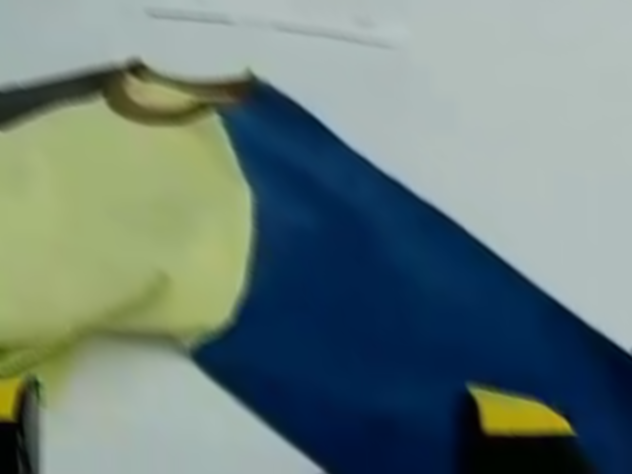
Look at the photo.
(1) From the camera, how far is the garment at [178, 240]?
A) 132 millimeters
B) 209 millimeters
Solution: B)
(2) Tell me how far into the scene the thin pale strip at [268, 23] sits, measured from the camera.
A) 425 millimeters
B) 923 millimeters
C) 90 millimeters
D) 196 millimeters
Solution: A)
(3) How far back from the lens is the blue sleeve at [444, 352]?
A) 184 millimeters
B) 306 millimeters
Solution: A)
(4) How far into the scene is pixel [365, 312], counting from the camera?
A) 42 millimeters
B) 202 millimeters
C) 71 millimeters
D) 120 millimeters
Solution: B)
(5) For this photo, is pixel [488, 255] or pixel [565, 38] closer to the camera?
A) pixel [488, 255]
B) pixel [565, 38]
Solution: A)
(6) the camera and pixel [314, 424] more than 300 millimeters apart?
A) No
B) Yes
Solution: A)
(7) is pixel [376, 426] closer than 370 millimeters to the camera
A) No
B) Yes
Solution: B)
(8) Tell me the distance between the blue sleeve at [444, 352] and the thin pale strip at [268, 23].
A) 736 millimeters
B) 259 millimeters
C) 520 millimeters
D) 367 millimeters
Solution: D)
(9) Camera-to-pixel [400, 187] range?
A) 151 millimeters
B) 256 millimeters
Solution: B)
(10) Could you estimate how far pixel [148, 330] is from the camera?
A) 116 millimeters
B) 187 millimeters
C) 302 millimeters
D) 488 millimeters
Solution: B)
